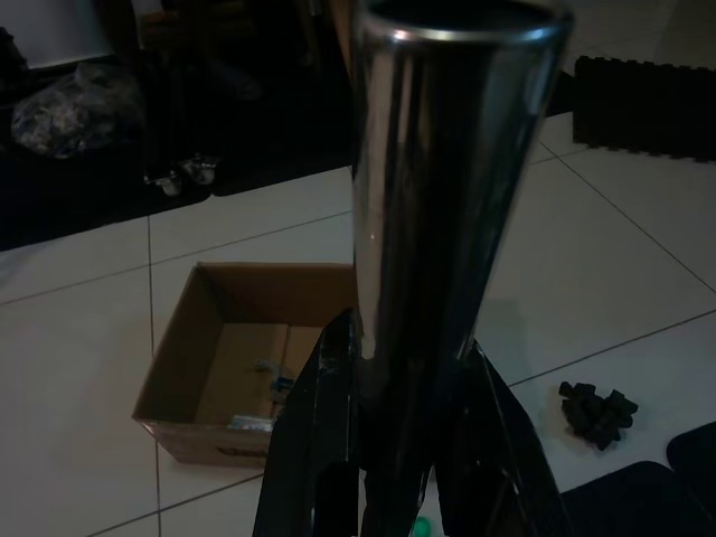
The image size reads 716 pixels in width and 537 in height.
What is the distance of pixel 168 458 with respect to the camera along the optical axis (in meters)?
0.654

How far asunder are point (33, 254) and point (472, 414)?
1.142 m

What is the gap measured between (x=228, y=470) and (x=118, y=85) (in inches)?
42.63

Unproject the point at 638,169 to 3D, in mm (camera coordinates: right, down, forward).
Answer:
(646, -238, 1010)

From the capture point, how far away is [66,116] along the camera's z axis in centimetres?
111.9

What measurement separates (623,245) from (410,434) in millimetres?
958

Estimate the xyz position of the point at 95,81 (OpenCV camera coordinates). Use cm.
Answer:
(-69.7, -50.9, 116.2)

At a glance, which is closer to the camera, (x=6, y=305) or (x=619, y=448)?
(x=619, y=448)

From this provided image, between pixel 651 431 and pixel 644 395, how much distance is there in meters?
0.056

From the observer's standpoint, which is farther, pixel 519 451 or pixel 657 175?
pixel 657 175

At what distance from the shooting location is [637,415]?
0.651 metres

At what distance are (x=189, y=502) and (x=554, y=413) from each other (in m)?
0.544

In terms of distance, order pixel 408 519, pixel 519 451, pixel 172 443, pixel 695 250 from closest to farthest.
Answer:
pixel 519 451
pixel 408 519
pixel 172 443
pixel 695 250

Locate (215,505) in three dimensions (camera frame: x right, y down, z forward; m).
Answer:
(-0.198, 0.322, 0.610)

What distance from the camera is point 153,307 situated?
0.842 m

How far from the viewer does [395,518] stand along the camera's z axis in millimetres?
87

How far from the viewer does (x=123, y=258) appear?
92.5cm

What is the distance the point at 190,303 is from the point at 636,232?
85.4 cm

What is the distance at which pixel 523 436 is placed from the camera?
65 millimetres

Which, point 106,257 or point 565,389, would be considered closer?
point 565,389

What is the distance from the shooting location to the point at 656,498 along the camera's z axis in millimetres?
578

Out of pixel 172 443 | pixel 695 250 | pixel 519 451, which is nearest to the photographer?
pixel 519 451

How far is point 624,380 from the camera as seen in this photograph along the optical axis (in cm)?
68.8
